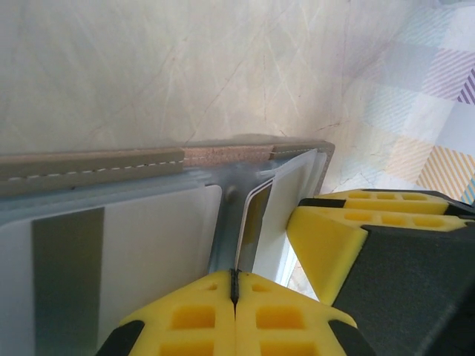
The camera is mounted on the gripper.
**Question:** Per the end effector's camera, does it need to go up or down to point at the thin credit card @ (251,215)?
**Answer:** Up.

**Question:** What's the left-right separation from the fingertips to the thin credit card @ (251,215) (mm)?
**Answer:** Right: 5 mm.

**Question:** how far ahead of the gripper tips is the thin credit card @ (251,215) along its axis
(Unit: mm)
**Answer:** 13 mm.

